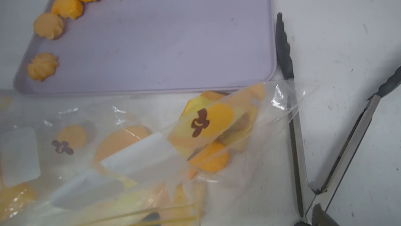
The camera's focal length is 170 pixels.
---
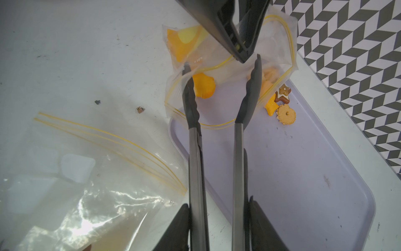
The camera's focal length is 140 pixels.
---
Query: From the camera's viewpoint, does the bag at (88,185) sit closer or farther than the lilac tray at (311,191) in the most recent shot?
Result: closer
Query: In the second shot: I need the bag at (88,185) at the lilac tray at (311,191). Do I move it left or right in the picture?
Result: right
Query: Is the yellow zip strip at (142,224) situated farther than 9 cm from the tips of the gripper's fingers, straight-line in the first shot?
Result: no
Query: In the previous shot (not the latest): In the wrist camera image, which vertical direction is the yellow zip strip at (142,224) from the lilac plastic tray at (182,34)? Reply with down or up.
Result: down
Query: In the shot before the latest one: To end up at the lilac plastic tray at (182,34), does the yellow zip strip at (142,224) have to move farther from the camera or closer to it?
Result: farther
